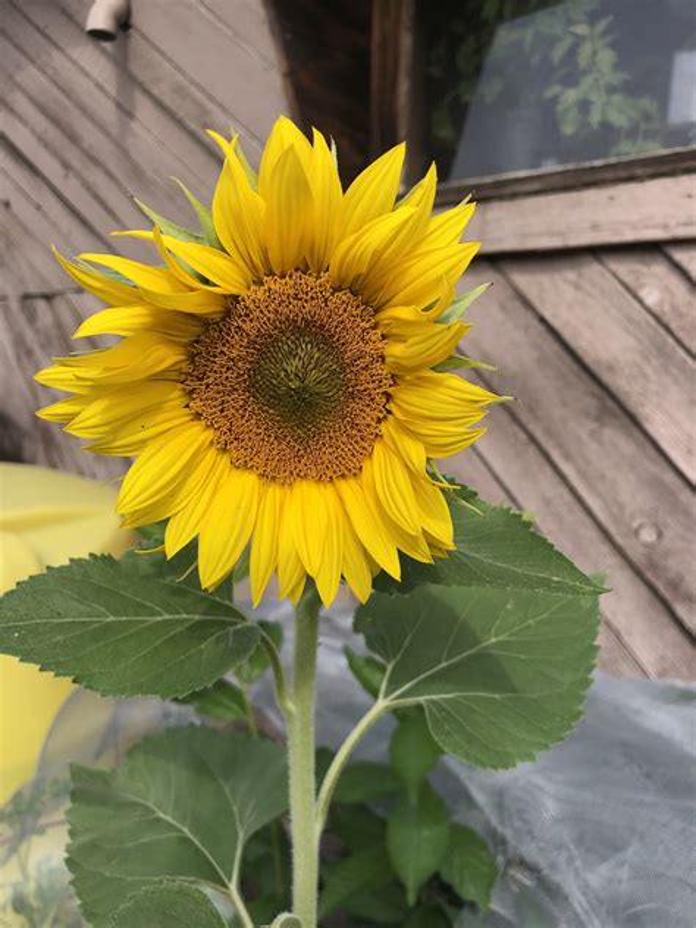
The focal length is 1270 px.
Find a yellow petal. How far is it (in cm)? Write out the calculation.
Position in the image: (238, 215)
Edges: (216, 134), (256, 279)
Apparent size = √((256 − 216)² + (279 − 134)²) = 150 px
Real size ≈ 5.5 cm
Depth = focal length × real size / apparent size = 1270 × 5.5 / 150 = 46.6 cm
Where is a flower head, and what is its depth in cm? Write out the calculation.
Position in the image: (284, 370)
Edges: (257, 599), (319, 132)
Apparent size = √((319 − 257)² + (599 − 132)²) = 471 px
Real size ≈ 18.2 cm
Depth = focal length × real size / apparent size = 1270 × 18.2 / 471 = 49.1 cm
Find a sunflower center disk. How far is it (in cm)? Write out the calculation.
Position in the image: (292, 379)
Edges: (273, 278), (312, 479)
Apparent size = √((312 − 273)² + (479 − 278)²) = 205 px
Real size ≈ 8.2 cm
Depth = focal length × real size / apparent size = 1270 × 8.2 / 205 = 50.8 cm
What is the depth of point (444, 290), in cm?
45.7
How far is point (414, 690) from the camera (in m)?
0.600
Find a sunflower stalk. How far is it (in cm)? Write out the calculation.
Position in the image: (304, 762)
Edges: (304, 927), (307, 589)
Apparent size = √((307 − 304)² + (927 − 589)²) = 338 px
Real size ≈ 14.9 cm
Depth = focal length × real size / apparent size = 1270 × 14.9 / 338 = 56.0 cm
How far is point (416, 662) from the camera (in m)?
0.604
